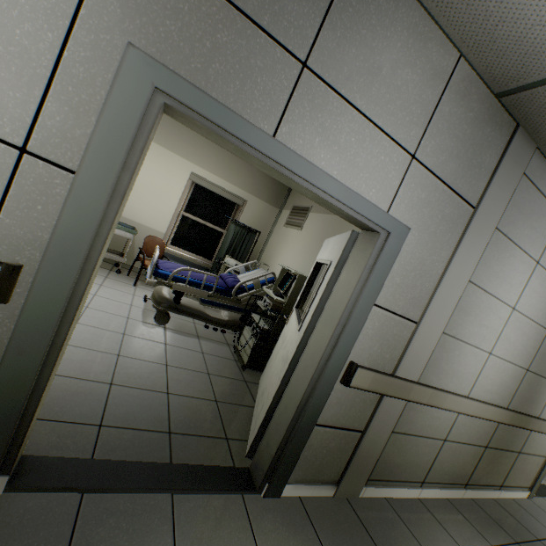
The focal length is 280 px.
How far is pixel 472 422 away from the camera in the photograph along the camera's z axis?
2.94 meters

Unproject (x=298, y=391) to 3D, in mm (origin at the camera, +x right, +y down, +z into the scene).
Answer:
(186, 858, 2046)

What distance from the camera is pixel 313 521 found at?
6.72ft

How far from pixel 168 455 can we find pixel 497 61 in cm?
340

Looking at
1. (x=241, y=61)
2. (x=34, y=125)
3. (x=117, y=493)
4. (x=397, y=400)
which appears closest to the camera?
(x=34, y=125)

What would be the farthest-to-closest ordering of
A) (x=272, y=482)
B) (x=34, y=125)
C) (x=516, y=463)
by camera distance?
(x=516, y=463)
(x=272, y=482)
(x=34, y=125)

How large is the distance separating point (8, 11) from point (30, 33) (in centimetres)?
8

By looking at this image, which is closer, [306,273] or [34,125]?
[34,125]

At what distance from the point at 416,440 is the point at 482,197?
87.7 inches

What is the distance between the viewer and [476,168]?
2092 mm

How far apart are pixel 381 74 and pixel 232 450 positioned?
2.91 meters

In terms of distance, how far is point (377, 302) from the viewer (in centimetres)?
205

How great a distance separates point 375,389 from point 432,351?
619 mm

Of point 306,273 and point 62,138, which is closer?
point 62,138

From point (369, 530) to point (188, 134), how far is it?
6.51 metres

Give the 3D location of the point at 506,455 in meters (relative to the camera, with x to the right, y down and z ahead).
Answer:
(2.83, 2.20, 3.41)

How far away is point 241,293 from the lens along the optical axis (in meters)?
4.31

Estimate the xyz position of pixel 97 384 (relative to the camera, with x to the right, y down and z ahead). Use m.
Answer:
(-1.49, 0.95, 2.41)

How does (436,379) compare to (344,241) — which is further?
(436,379)

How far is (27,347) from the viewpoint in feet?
4.24

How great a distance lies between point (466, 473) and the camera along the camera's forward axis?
3.15 m

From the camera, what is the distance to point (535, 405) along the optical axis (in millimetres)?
3373

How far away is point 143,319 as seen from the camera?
400 cm
